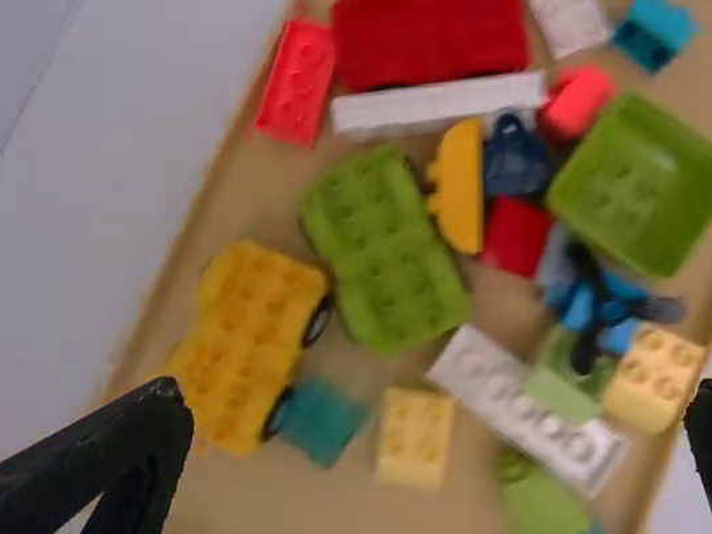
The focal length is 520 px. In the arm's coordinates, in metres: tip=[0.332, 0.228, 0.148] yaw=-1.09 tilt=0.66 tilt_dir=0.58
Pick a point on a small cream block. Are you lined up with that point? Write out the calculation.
Small cream block: at (412, 441)
Spot straight below the gripper: (460, 355)
Error right in the image ≈ -0.023 m
Error up in the image ≈ -0.040 m
Image right, in the arm's axes = (cos(yaw), sin(yaw)) = (cos(-1.09), sin(-1.09)) = (0.462, -0.887)
Image up, in the arm's axes = (-sin(yaw), cos(yaw)) = (0.887, 0.462)
Move = error right · image right + error up · image up = -0.023 · (0.462, -0.887) + (-0.040) · (0.887, 0.462) = (-0.046, 0.002) m
Target = tip + move = (0.332, 0.228) + (-0.046, 0.002) = (0.286, 0.230) m
Length of the move = √((-0.046)² + 0.002²) = 0.046 m
Lined up (within 0.02 m)? 0.046 ≥ 0.02, so no
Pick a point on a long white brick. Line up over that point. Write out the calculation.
Long white brick: at (529, 406)
Spot straight below the gripper: (460, 355)
Error right in the image ≈ 0.034 m
Error up in the image ≈ -0.024 m
Image right, in the arm's axes = (cos(yaw), sin(yaw)) = (cos(-1.09), sin(-1.09)) = (0.462, -0.887)
Image up, in the arm's axes = (-sin(yaw), cos(yaw)) = (0.887, 0.462)
Move = error right · image right + error up · image up = 0.034 · (0.462, -0.887) + (-0.024) · (0.887, 0.462) = (-0.006, -0.041) m
Target = tip + move = (0.332, 0.228) + (-0.006, -0.041) = (0.326, 0.187) m
Length of the move = √((-0.006)² + (-0.041)²) = 0.041 m
Lined up before moving (within 0.02 m)? 0.041 ≥ 0.02, so no
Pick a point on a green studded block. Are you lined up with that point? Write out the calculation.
Green studded block: at (389, 246)
Spot straight below the gripper: (460, 355)
Error right in the image ≈ -0.034 m
Error up in the image ≈ 0.052 m
Image right, in the arm's axes = (cos(yaw), sin(yaw)) = (cos(-1.09), sin(-1.09)) = (0.462, -0.887)
Image up, in the arm's axes = (-sin(yaw), cos(yaw)) = (0.887, 0.462)
Move = error right · image right + error up · image up = -0.034 · (0.462, -0.887) + 0.052 · (0.887, 0.462) = (0.030, 0.054) m
Target = tip + move = (0.332, 0.228) + (0.030, 0.054) = (0.362, 0.282) m
Length of the move = √(0.030² + 0.054²) = 0.062 m
Lined up (within 0.02 m)? 0.062 ≥ 0.02, so no
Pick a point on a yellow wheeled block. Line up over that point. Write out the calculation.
Yellow wheeled block: at (250, 335)
Spot straight below the gripper: (460, 355)
Error right in the image ≈ -0.101 m
Error up in the image ≈ 0.009 m
Image right, in the arm's axes = (cos(yaw), sin(yaw)) = (cos(-1.09), sin(-1.09)) = (0.462, -0.887)
Image up, in the arm's axes = (-sin(yaw), cos(yaw)) = (0.887, 0.462)
Move = error right · image right + error up · image up = -0.101 · (0.462, -0.887) + 0.009 · (0.887, 0.462) = (-0.039, 0.094) m
Target = tip + move = (0.332, 0.228) + (-0.039, 0.094) = (0.293, 0.322) m
Length of the move = √((-0.039)² + 0.094²) = 0.102 m
Lined up before moving (within 0.02 m)? 0.102 ≥ 0.02, so no
